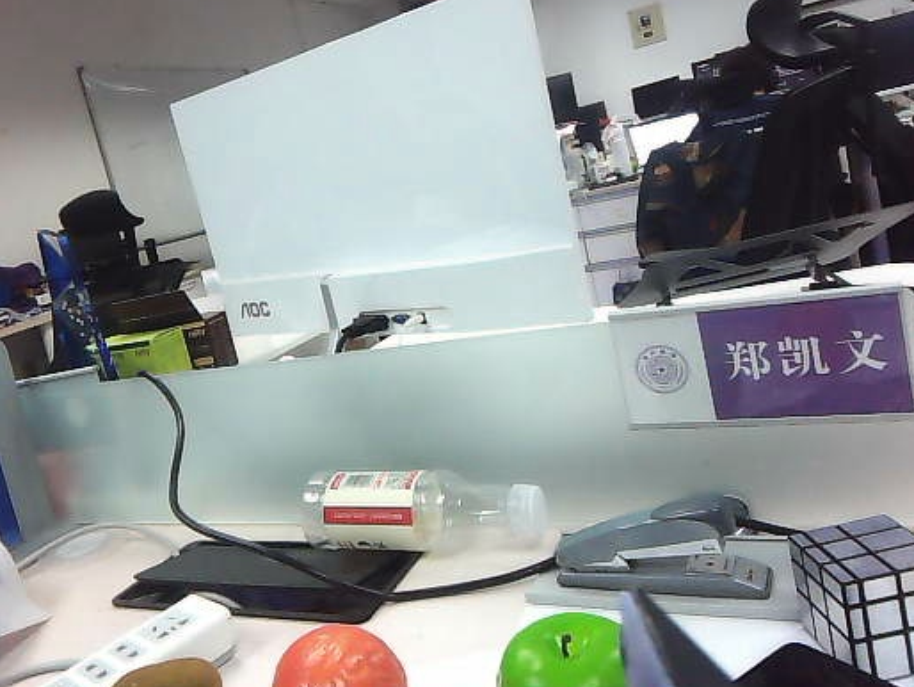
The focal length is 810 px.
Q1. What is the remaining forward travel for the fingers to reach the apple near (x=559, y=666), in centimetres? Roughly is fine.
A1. about 17 cm

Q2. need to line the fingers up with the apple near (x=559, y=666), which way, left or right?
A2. right

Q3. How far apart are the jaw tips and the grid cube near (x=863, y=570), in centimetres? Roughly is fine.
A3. about 42 cm

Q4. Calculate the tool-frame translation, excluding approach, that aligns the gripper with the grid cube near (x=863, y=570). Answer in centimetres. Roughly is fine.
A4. 25 cm to the right, then 26 cm down

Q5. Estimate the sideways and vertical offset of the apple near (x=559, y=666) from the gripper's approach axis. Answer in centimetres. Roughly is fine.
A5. 9 cm to the right, then 27 cm down

